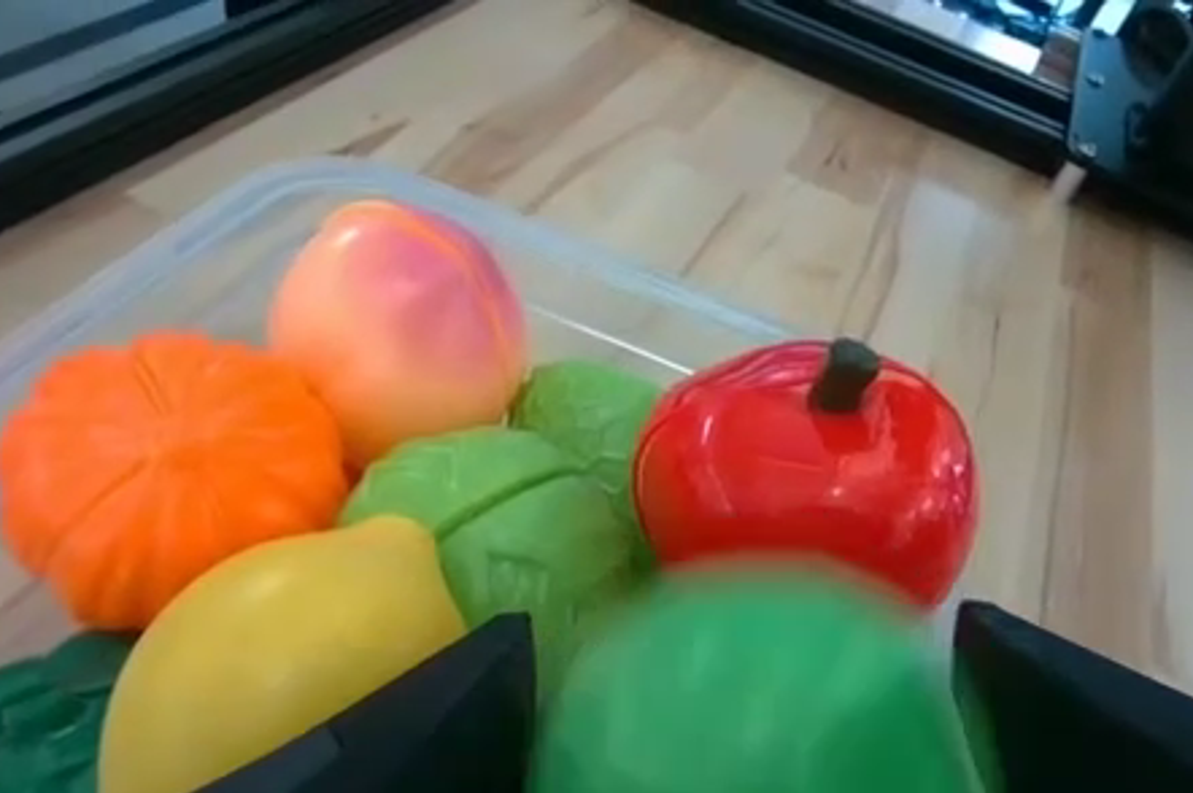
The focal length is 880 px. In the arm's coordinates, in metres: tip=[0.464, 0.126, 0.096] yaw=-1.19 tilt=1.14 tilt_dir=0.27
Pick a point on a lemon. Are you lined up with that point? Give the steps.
Lemon: pixel (287, 648)
Going straight down, the gripper lands at: (739, 646)
Offset right in the picture: about -0.053 m
Offset up in the picture: about -0.004 m
Picture right, in the arm's axes = (cos(yaw), sin(yaw)) = (cos(-1.19), sin(-1.19)) = (0.372, -0.928)
Picture up, in the arm's axes = (-sin(yaw), cos(yaw)) = (0.928, 0.372)
Move = offset right * picture right + offset up * picture up = -0.053 * (0.372, -0.928) + (-0.004) * (0.928, 0.372) = (-0.023, 0.048) m
New position = tip + move = (0.464, 0.126) + (-0.023, 0.048) = (0.441, 0.174) m
Distance to move = sqrt((-0.023)^2 + 0.048^2) = 0.053 m
Lined up (within 0.02 m)? 0.053 >= 0.02, so no
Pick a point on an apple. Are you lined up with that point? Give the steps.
Apple: pixel (808, 484)
Going straight down, the gripper lands at: (739, 646)
Offset right in the picture: about 0.011 m
Offset up in the picture: about 0.027 m
Picture right, in the arm's axes = (cos(yaw), sin(yaw)) = (cos(-1.19), sin(-1.19)) = (0.372, -0.928)
Picture up, in the arm's axes = (-sin(yaw), cos(yaw)) = (0.928, 0.372)
Move = offset right * picture right + offset up * picture up = 0.011 * (0.372, -0.928) + 0.027 * (0.928, 0.372) = (0.029, 0.000) m
New position = tip + move = (0.464, 0.126) + (0.029, 0.000) = (0.493, 0.126) m
Distance to move = sqrt(0.029^2 + 0.000^2) = 0.029 m
Lined up (within 0.02 m)? 0.029 >= 0.02, so no
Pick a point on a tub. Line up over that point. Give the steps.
Tub: pixel (192, 230)
Going straight down, the gripper lands at: (739, 646)
Offset right in the picture: about -0.141 m
Offset up in the picture: about 0.188 m
Picture right, in the arm's axes = (cos(yaw), sin(yaw)) = (cos(-1.19), sin(-1.19)) = (0.372, -0.928)
Picture up, in the arm's axes = (-sin(yaw), cos(yaw)) = (0.928, 0.372)
Move = offset right * picture right + offset up * picture up = -0.141 * (0.372, -0.928) + 0.188 * (0.928, 0.372) = (0.122, 0.201) m
New position = tip + move = (0.464, 0.126) + (0.122, 0.201) = (0.586, 0.327) m
Distance to move = sqrt(0.122^2 + 0.201^2) = 0.235 m
Lined up already (within 0.02 m)? 0.235 >= 0.02, so no
